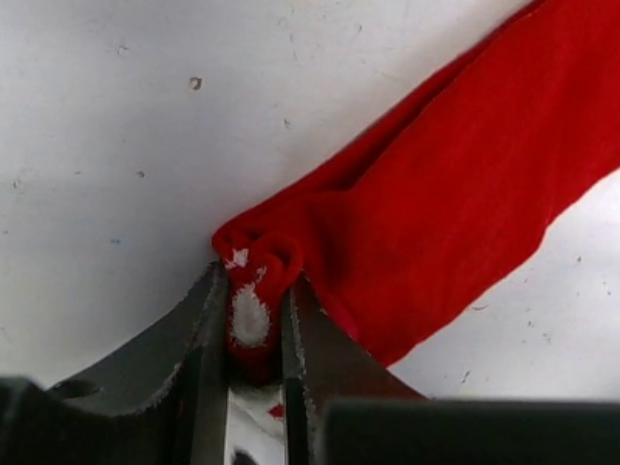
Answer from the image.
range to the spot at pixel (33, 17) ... 4.1 inches
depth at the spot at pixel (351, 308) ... 6.6 inches
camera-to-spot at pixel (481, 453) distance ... 1.3 inches
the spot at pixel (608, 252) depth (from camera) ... 9.7 inches
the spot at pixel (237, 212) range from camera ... 5.8 inches
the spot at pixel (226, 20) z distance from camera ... 4.7 inches
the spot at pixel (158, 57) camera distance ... 4.6 inches
